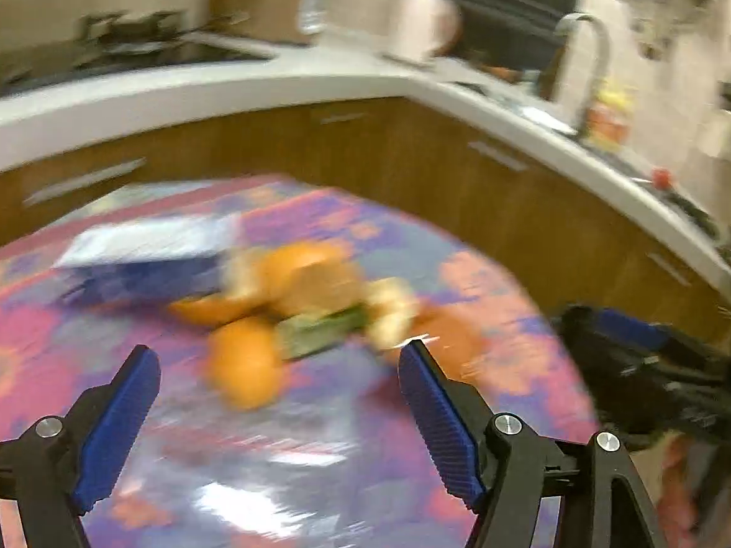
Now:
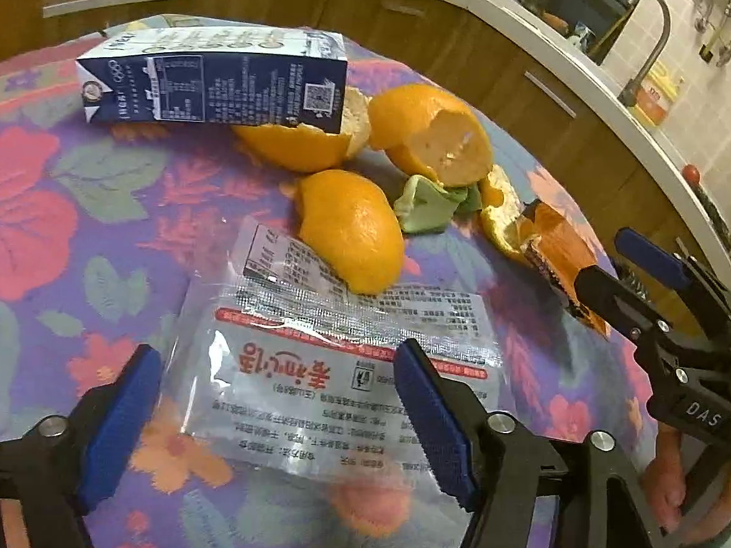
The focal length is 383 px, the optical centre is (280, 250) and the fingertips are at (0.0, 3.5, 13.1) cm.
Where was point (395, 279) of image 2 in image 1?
[273, 396]
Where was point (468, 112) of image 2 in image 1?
[337, 255]
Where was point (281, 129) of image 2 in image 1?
[194, 301]
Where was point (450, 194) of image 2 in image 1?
[331, 320]
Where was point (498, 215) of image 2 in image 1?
[382, 324]
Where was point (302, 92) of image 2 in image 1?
[202, 276]
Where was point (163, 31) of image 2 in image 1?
[113, 232]
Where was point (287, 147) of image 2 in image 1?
[200, 313]
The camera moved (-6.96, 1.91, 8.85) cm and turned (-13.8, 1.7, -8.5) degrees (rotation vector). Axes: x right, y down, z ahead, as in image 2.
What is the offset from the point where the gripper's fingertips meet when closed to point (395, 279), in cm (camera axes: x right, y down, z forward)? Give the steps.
Match in image 1: (273, 396)
Lens distortion: small
With the camera's turn undone = (273, 396) rotated by (13.8, -1.7, 8.5) degrees = (249, 295)
Disparity in x = 249 − 395 = -146 px
Pixels from centre = 249 − 280 = -31 px
Depth = (focal length × move right − pixels from centre × move ahead) ÷ disparity = (383 × (-6.96) − (-31) × 8.85) ÷ (-146) = (-2665.68 − (-274.35)) ÷ (-146) = -2391.33 ÷ (-146) = 16.4 cm
Right of the camera ≈ 5.1 cm
Down from the camera ≈ 1.3 cm
From the fingertips = (right, down, depth) − fingertips = (5.1, 1.3, 16.4) − (0.0, 3.5, 13.1) = (5.1, -2.2, 3.3) cm
Would closing now pinch that exact spot? no
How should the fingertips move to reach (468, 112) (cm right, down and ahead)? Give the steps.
Match in image 1: (337, 255)
Lens distortion: too large to triangulate
Depth ≈ 17.2 cm
Right of the camera ≈ 9.7 cm
Down from the camera ≈ -7.2 cm
From the fingertips = (right, down, depth) − fingertips = (9.7, -7.2, 17.2) − (0.0, 3.5, 13.1) = (9.7, -10.7, 4.1) cm
Would closing now pinch that exact spot? no
